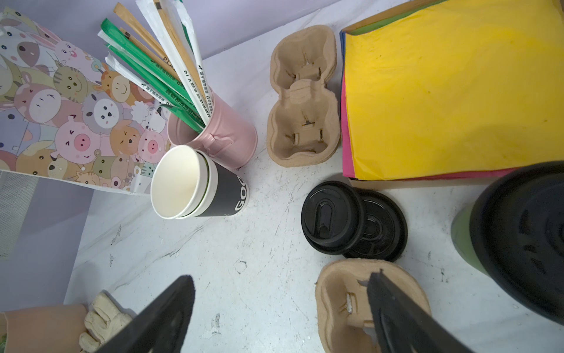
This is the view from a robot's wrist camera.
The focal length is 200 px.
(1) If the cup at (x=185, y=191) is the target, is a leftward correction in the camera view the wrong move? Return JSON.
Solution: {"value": "no"}
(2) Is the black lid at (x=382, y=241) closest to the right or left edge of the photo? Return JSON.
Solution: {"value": "right"}
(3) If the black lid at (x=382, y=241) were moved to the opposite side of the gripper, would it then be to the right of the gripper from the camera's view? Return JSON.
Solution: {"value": "no"}
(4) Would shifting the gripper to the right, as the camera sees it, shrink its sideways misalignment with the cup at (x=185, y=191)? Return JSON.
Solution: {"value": "no"}
